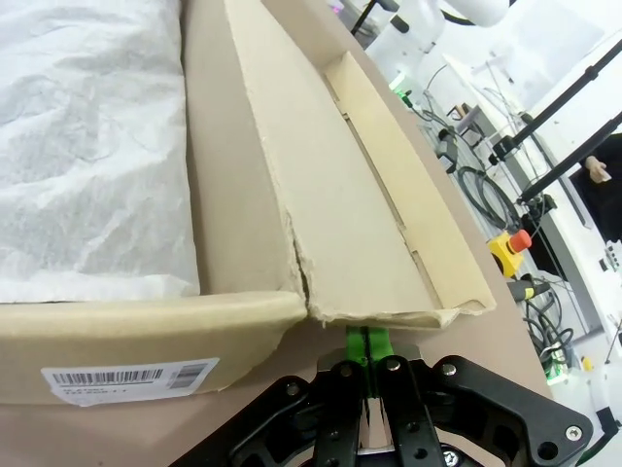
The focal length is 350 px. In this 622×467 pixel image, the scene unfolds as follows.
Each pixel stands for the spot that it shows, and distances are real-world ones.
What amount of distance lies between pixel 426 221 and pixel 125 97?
0.25m

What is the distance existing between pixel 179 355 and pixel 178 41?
22.7 centimetres

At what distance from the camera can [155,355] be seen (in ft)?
0.25

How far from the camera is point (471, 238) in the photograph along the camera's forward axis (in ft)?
1.31

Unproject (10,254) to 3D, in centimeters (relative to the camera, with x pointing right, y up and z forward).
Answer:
(-9.2, -0.5, 7.8)

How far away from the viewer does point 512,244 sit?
2.036 ft

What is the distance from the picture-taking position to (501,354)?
0.32m

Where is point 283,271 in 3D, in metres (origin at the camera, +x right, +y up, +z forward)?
(-0.009, -0.009, 0.098)

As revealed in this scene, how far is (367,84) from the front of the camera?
0.36 meters

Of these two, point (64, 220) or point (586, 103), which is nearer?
point (64, 220)

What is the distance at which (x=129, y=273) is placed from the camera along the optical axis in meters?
0.11

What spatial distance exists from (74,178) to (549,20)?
4.579 ft

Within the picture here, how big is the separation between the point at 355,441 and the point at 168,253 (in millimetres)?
96

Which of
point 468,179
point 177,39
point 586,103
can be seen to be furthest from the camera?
point 586,103

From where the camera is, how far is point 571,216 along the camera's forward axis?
92.2 centimetres

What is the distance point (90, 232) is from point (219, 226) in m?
0.05

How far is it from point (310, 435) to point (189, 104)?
0.592 ft

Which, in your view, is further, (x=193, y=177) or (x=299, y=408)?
(x=193, y=177)

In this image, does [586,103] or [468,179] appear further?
[586,103]

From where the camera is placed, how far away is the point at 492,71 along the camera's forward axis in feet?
3.69

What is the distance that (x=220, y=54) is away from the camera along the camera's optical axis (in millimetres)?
151

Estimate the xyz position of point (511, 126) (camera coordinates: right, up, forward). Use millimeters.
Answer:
(664, 377, 1016)

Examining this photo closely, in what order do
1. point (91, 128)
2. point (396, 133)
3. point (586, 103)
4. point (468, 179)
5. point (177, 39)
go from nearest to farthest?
1. point (91, 128)
2. point (177, 39)
3. point (396, 133)
4. point (468, 179)
5. point (586, 103)
